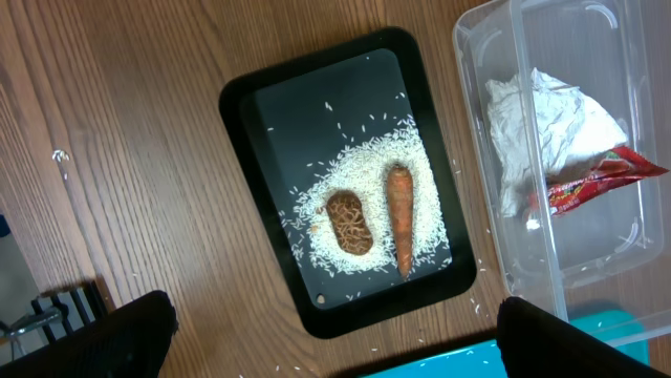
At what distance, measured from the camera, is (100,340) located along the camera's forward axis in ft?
0.220

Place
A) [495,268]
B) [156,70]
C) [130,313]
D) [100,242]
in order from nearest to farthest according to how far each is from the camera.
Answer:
[130,313] < [156,70] < [100,242] < [495,268]

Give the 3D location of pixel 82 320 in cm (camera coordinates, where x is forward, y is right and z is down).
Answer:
(35.6, -26.9, 13.8)

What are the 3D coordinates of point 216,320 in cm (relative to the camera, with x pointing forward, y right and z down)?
(38.0, -13.5, 14.6)

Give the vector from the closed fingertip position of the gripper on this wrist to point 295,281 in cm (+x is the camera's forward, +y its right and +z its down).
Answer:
(27.9, -4.5, 6.7)

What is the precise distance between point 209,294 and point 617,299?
485 mm

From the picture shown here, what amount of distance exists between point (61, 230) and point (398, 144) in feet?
1.184

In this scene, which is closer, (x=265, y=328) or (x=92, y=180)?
(x=92, y=180)

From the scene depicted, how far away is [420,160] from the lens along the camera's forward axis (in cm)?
35.8

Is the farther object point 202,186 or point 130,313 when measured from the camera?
point 202,186

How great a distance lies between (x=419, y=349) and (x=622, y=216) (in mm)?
279

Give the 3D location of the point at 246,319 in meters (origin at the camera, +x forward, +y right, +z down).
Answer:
(0.383, -0.102, 0.146)

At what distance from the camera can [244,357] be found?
392 mm

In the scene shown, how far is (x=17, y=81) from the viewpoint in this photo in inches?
12.59

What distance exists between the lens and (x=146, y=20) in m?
0.318

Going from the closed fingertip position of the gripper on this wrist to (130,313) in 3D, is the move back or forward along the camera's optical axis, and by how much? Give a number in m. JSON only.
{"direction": "back", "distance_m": 0.018}

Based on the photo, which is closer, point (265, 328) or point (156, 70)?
point (156, 70)

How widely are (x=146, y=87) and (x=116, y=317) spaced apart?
316 mm

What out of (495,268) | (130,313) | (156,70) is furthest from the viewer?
(495,268)

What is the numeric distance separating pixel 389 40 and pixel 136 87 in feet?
0.820

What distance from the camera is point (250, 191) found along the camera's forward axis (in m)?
0.355

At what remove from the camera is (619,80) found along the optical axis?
1.173 ft

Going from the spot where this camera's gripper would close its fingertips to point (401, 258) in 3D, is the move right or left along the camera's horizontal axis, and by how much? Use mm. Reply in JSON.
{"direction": "right", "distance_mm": 69}

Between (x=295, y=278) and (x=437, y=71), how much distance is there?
0.264 meters

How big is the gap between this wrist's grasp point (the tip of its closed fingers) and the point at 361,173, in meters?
0.267

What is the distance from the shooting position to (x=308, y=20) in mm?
328

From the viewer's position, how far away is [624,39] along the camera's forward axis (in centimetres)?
35.1
